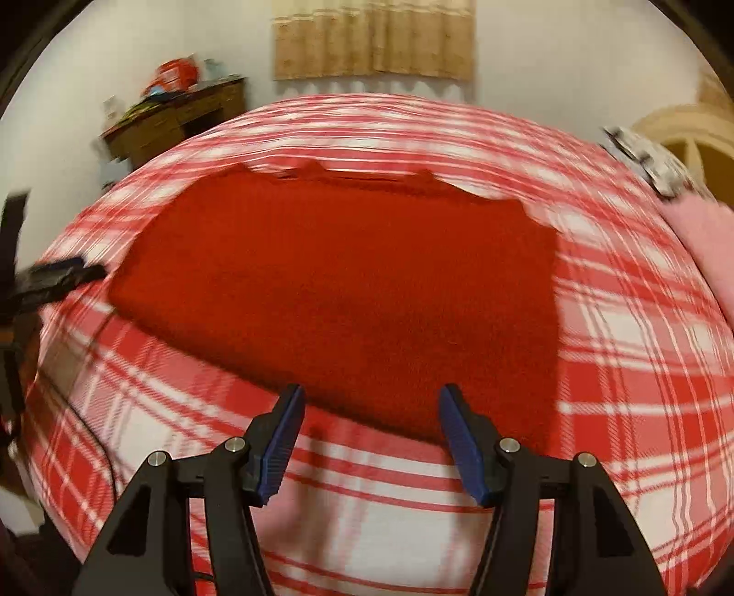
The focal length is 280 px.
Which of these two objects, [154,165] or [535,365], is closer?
[535,365]

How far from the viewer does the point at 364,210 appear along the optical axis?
0.758 feet

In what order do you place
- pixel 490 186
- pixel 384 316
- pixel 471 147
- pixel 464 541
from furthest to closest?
pixel 471 147
pixel 490 186
pixel 384 316
pixel 464 541

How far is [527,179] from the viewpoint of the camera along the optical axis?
329 millimetres

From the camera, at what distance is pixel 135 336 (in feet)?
0.527

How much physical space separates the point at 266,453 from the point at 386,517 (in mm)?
67

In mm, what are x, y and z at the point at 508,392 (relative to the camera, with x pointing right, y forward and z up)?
(71, 130, -40)

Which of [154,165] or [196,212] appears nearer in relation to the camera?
[196,212]

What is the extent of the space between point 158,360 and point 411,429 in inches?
6.55

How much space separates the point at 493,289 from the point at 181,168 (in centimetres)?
58.0

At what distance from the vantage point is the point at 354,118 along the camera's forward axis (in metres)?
0.553

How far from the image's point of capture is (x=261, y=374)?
0.144 m

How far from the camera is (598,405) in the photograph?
0.124m

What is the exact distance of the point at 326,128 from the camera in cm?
48.5

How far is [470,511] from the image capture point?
0.327 feet

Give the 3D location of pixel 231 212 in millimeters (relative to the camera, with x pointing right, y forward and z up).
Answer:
(-133, 234, 99)

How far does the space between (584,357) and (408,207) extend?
0.190m
